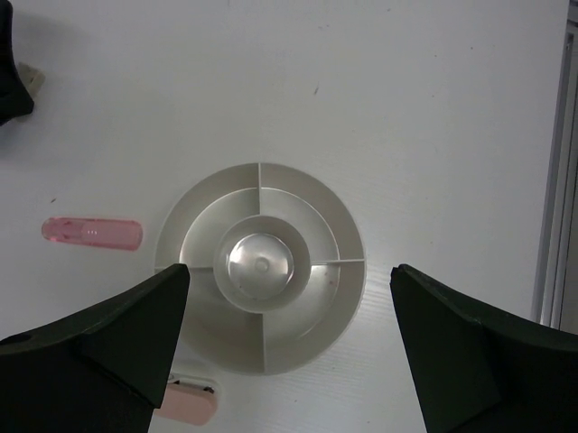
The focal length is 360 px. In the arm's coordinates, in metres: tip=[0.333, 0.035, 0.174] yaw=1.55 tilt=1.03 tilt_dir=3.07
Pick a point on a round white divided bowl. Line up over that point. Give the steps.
Round white divided bowl: pixel (267, 241)
Spot straight below the gripper: (273, 279)
Gap right in the picture ≈ -0.007 m
Gap up in the picture ≈ 0.023 m
Picture right, in the arm's axes = (cos(yaw), sin(yaw)) = (cos(1.55), sin(1.55)) = (0.021, 1.000)
Picture up, in the arm's axes = (-sin(yaw), cos(yaw)) = (-1.000, 0.021)
Move = gap right × picture right + gap up × picture up = -0.007 × (0.021, 1.000) + 0.023 × (-1.000, 0.021) = (-0.023, -0.007) m
Target = tip + move = (0.333, 0.035) + (-0.023, -0.007) = (0.310, 0.028) m
Length of the move = √((-0.023)² + (-0.007)²) = 0.024 m
Lined up before moving (within 0.02 m)? 0.024 ≥ 0.02, so no
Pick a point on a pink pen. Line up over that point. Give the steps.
Pink pen: pixel (95, 232)
Spot straight below the gripper: (273, 279)
Gap right in the picture ≈ -0.162 m
Gap up in the picture ≈ 0.043 m
Picture right, in the arm's axes = (cos(yaw), sin(yaw)) = (cos(1.55), sin(1.55)) = (0.021, 1.000)
Picture up, in the arm's axes = (-sin(yaw), cos(yaw)) = (-1.000, 0.021)
Move = gap right × picture right + gap up × picture up = -0.162 × (0.021, 1.000) + 0.043 × (-1.000, 0.021) = (-0.046, -0.161) m
Target = tip + move = (0.333, 0.035) + (-0.046, -0.161) = (0.287, -0.126) m
Length of the move = √((-0.046)² + (-0.161)²) = 0.167 m
Lined up before moving (within 0.02 m)? 0.167 ≥ 0.02, so no
